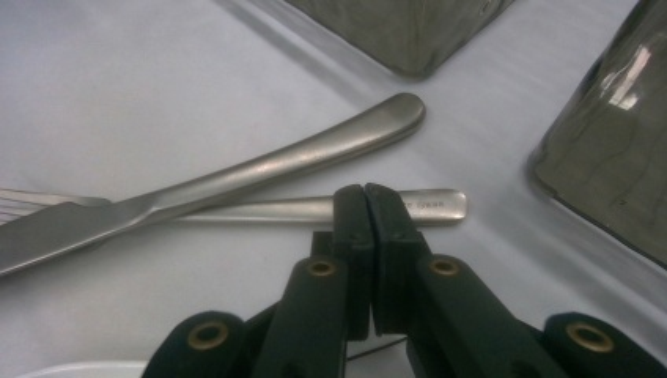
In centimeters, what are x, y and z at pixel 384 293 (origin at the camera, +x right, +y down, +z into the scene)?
(1.1, 2.3, 7.5)

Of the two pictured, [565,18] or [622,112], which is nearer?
[622,112]

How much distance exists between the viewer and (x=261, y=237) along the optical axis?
0.125 m

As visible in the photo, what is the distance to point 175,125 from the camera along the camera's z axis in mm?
153

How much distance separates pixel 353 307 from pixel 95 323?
0.326 feet

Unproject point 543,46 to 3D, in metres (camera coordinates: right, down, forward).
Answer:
(0.093, -0.063, 0.149)

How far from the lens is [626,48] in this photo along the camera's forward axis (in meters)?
0.072

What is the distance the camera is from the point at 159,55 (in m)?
0.175

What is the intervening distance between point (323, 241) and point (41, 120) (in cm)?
16.5

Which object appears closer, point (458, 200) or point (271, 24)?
point (458, 200)

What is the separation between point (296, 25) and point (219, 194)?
10.1 cm

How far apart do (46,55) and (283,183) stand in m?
0.162

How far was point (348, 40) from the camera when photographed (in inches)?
6.20

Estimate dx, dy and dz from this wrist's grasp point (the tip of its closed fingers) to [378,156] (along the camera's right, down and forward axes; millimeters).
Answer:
(9, -21, 22)

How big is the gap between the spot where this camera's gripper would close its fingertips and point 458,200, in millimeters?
37

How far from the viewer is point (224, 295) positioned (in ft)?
0.385

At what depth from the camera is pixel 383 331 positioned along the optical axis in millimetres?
76

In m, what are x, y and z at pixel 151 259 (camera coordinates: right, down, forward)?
(-0.067, 0.025, 0.126)

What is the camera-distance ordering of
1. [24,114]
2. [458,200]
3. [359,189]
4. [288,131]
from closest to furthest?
[359,189] < [458,200] < [288,131] < [24,114]

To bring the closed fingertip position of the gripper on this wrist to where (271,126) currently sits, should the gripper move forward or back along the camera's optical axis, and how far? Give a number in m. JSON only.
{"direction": "forward", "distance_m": 0.034}

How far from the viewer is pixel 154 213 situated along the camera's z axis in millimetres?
121

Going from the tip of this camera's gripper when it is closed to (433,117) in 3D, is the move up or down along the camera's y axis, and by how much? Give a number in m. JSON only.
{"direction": "up", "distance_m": 0.038}

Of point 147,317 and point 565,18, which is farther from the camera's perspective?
point 565,18

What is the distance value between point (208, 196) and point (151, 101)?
71mm

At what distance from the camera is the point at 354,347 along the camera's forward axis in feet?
0.329

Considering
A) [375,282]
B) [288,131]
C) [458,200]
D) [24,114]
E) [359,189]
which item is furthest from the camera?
[24,114]

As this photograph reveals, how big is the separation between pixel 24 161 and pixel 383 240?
0.172 m
